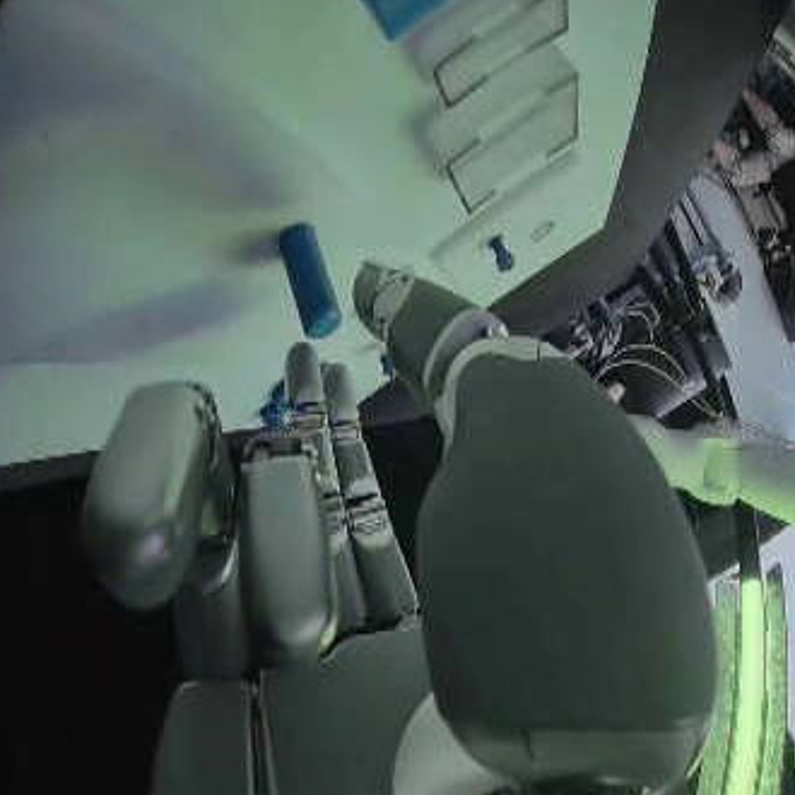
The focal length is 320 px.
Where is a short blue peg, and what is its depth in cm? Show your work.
Position in the image: (309, 278)
Opposite edges: (292, 225), (326, 335)
Size in the image = sqrt((326 - 292)^2 + (335 - 225)^2) = 115 px
Actual size: about 4.5 cm
Depth = focal length * actual size / size in the image = 320 * 4.5 / 115 = 12.5 cm
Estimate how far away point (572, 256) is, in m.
0.34
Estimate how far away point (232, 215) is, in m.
0.11
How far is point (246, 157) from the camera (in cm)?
9.0
